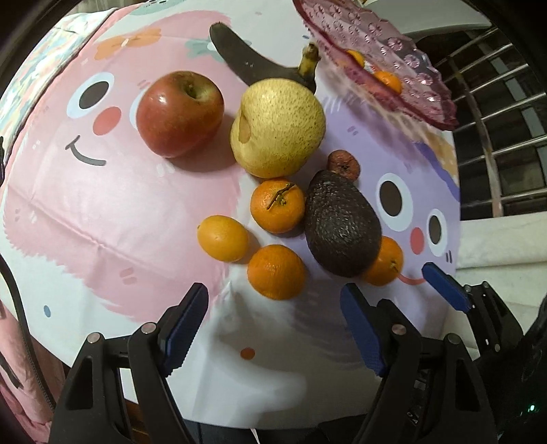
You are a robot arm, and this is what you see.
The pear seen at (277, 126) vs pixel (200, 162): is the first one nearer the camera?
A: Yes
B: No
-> A
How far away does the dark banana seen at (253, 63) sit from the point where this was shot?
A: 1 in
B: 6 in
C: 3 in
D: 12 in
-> B
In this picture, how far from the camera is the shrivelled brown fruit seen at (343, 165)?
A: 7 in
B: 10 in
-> A
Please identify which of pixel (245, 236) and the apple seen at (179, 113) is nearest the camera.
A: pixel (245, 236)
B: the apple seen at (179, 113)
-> B
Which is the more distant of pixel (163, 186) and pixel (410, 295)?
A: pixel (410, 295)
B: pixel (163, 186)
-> A
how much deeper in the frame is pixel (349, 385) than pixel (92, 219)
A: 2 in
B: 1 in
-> A
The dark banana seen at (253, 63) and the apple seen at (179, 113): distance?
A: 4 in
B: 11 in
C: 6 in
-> A
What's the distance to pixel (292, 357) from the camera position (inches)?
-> 7 in
